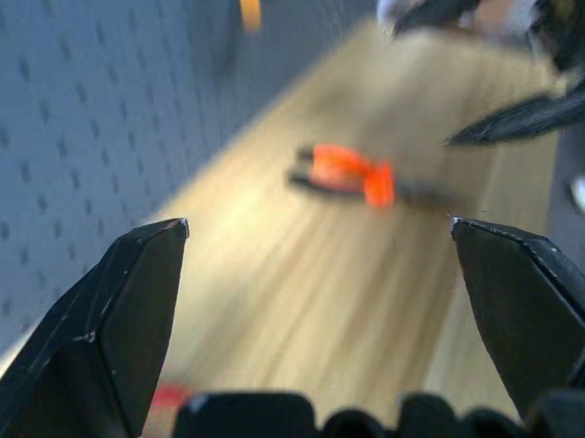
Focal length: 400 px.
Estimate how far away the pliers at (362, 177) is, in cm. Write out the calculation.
Physical span ≈ 14.5 cm
Edge pixels: (297, 160), (456, 202)
Span in pixels = √((456 - 297)² + (202 - 160)²) = 164 px
Depth = focal length × physical span / span in pixels = 400 × 14.5 / 164 = 35.4 cm
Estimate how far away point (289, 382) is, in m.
0.240
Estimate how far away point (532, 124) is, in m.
0.173
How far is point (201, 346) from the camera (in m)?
0.251
